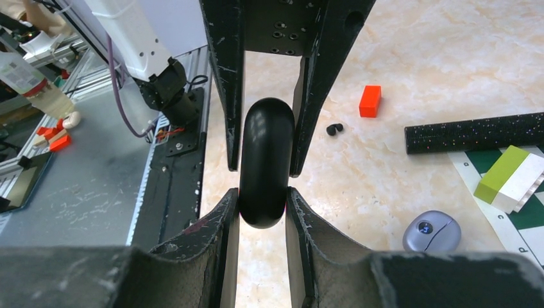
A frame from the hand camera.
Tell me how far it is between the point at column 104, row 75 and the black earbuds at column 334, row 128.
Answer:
82.5 cm
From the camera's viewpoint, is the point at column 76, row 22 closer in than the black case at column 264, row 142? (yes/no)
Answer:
no
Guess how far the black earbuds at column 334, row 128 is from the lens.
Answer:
45.1 cm
